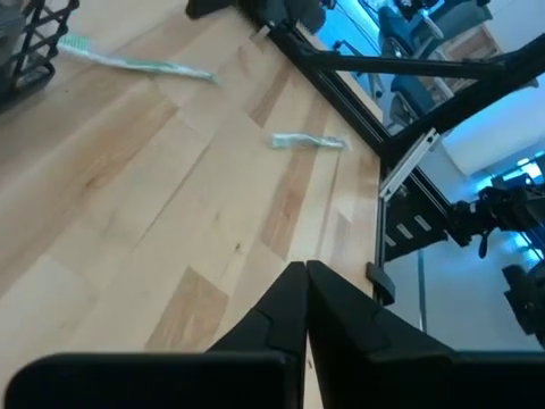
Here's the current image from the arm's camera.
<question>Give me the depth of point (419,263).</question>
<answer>2.61m</answer>
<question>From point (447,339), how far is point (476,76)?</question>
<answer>2.27m</answer>
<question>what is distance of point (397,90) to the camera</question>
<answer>2.46m</answer>
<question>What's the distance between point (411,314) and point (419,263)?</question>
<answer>0.51m</answer>
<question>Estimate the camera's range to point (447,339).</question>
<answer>2.37m</answer>
